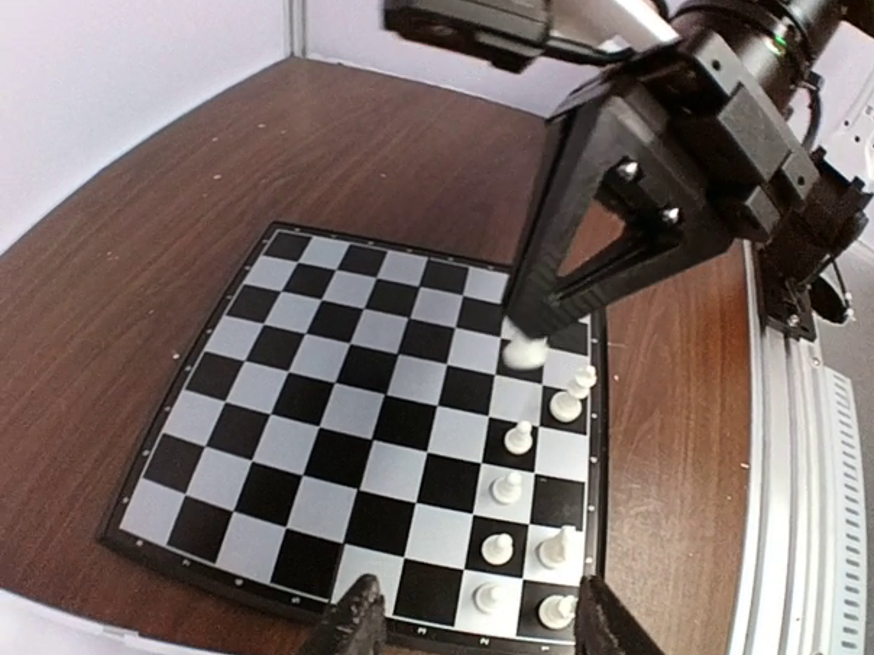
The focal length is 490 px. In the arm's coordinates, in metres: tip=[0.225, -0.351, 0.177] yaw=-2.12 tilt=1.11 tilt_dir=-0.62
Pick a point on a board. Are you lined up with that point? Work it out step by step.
Board: at (323, 447)
Where the gripper would land if it went straight down: (437, 644)
Error right in the picture ≈ -0.070 m
Error up in the picture ≈ 0.103 m
Picture right, in the arm's axes = (cos(yaw), sin(yaw)) = (cos(-2.12), sin(-2.12)) = (-0.522, -0.853)
Picture up, in the arm's axes = (-sin(yaw), cos(yaw)) = (0.853, -0.522)
Move = error right * picture right + error up * picture up = -0.070 * (-0.522, -0.853) + 0.103 * (0.853, -0.522) = (0.124, 0.006) m
Goal = tip + move = (0.225, -0.351) + (0.124, 0.006) = (0.349, -0.345) m
Distance to move = sqrt(0.124^2 + 0.006^2) = 0.124 m
Lined up (within 0.02 m)? 0.124 >= 0.02, so no
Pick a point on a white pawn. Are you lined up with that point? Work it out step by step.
White pawn: at (499, 545)
Where the gripper would land if it went straight down: (437, 644)
Error right in the picture ≈ 0.030 m
Error up in the picture ≈ 0.051 m
Picture right, in the arm's axes = (cos(yaw), sin(yaw)) = (cos(-2.12), sin(-2.12)) = (-0.522, -0.853)
Picture up, in the arm's axes = (-sin(yaw), cos(yaw)) = (0.853, -0.522)
Move = error right * picture right + error up * picture up = 0.030 * (-0.522, -0.853) + 0.051 * (0.853, -0.522) = (0.028, -0.052) m
Goal = tip + move = (0.225, -0.351) + (0.028, -0.052) = (0.253, -0.403) m
Distance to move = sqrt(0.028^2 + (-0.052)^2) = 0.059 m
Lined up (within 0.02 m)? 0.059 >= 0.02, so no
